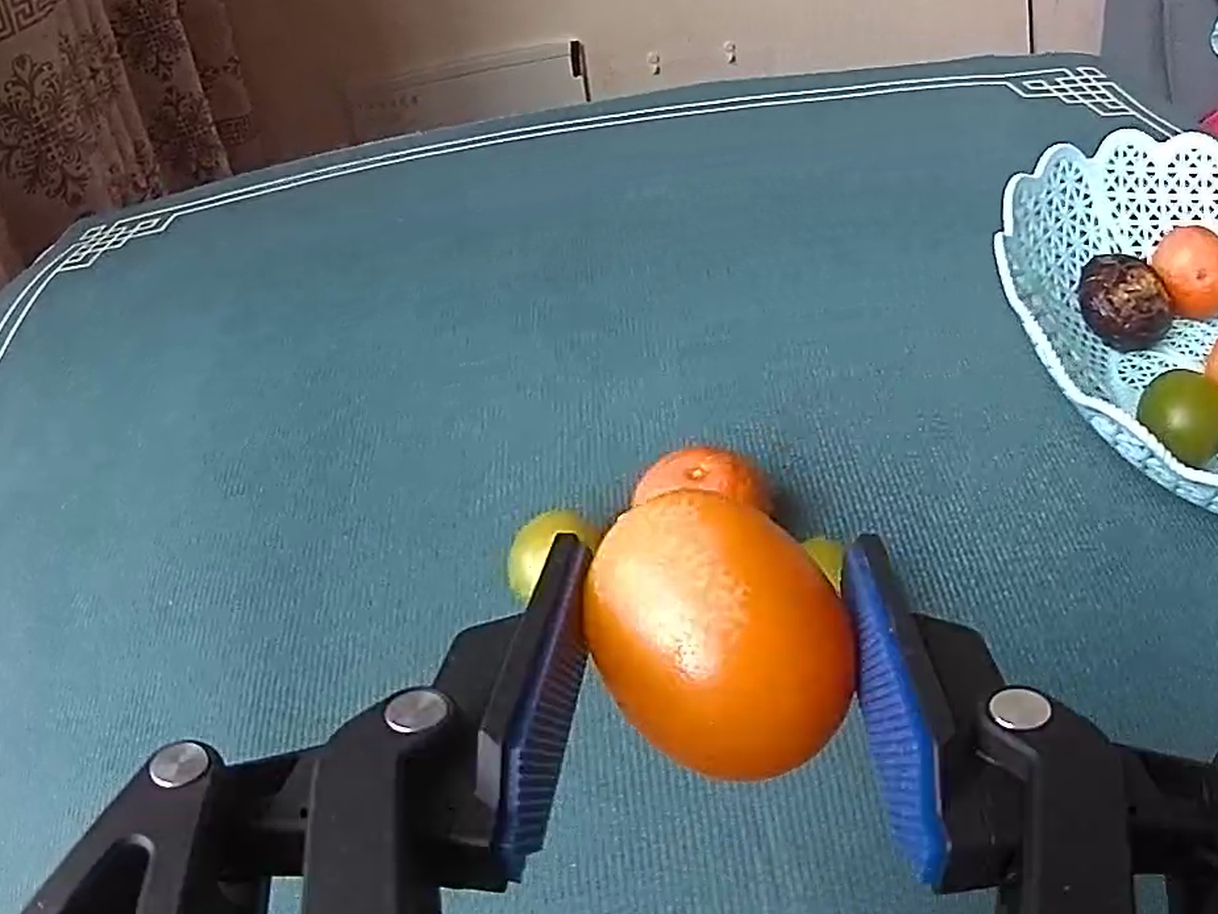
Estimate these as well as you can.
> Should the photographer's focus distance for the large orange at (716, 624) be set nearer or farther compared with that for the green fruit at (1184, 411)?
nearer
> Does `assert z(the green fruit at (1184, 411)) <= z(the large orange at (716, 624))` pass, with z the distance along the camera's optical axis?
no
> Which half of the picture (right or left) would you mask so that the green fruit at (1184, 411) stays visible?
left
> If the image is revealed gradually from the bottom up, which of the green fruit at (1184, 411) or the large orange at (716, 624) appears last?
the green fruit
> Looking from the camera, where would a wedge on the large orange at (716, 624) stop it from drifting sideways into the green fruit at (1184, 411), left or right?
right
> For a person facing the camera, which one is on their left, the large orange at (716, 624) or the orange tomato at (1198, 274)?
the orange tomato
